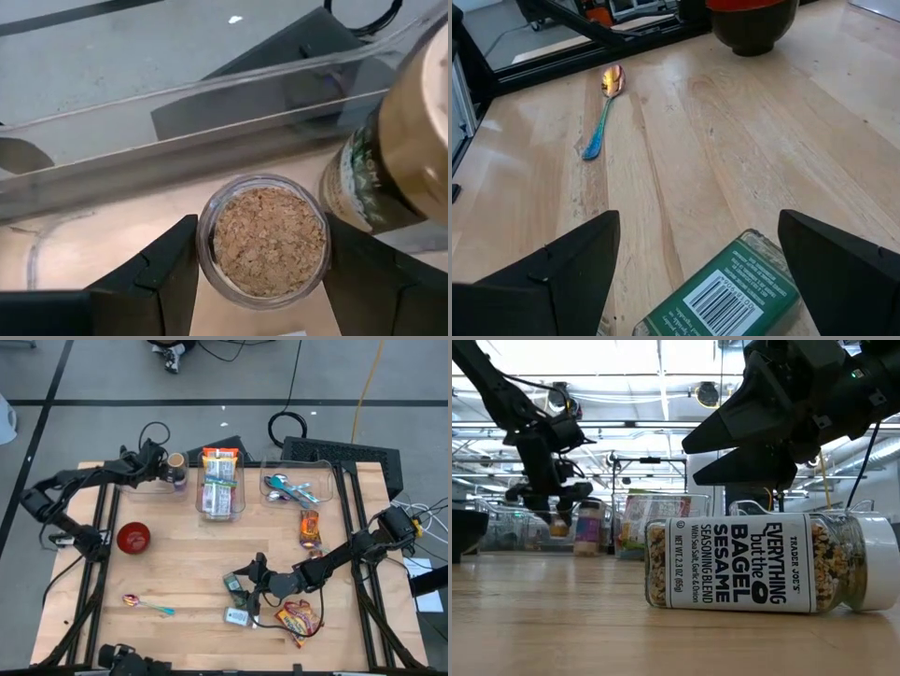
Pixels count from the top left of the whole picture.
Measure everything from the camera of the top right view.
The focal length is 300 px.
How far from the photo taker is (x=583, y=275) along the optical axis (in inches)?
2.89

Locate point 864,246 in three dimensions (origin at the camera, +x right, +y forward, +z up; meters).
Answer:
(0.047, 0.076, -0.020)

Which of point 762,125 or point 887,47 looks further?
point 887,47

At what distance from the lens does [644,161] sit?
28.9 centimetres

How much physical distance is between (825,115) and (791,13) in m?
0.150

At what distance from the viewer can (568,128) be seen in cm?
36.1

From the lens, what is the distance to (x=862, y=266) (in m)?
0.067

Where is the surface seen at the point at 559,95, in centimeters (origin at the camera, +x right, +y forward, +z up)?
(-17.3, 44.1, 10.8)

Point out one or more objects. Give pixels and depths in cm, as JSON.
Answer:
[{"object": "green-labelled spice jar", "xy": [728, 294], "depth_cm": 13.9}]

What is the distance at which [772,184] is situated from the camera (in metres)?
0.237

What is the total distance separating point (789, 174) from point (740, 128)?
7.6 centimetres

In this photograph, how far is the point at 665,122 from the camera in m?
0.329

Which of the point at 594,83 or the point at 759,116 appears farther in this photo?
the point at 594,83

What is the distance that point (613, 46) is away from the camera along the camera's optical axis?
47.4 cm

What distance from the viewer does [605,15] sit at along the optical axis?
2.192m

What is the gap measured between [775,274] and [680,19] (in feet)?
1.491

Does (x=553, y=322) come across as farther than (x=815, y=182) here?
No

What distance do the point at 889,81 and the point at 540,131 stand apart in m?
0.391
